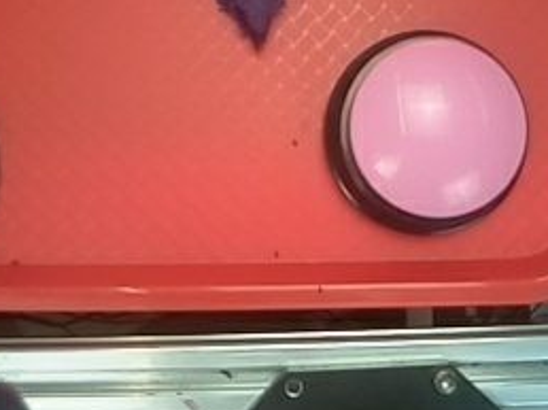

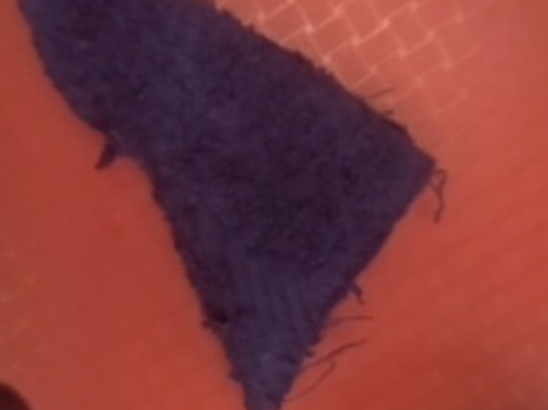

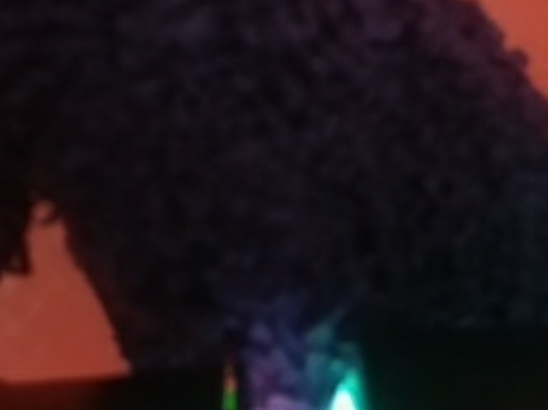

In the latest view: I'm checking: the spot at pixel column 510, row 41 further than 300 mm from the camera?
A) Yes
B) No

B)

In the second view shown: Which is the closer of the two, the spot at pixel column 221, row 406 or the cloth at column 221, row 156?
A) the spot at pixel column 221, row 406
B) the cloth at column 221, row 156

B)

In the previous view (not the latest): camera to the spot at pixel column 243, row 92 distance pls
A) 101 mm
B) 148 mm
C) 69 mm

B)

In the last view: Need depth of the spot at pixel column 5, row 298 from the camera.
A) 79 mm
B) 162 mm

B)

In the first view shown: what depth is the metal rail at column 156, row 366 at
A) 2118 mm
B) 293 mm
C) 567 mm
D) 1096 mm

B)

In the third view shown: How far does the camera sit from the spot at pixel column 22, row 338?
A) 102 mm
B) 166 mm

B)

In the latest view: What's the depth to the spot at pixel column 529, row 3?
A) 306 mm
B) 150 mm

B)

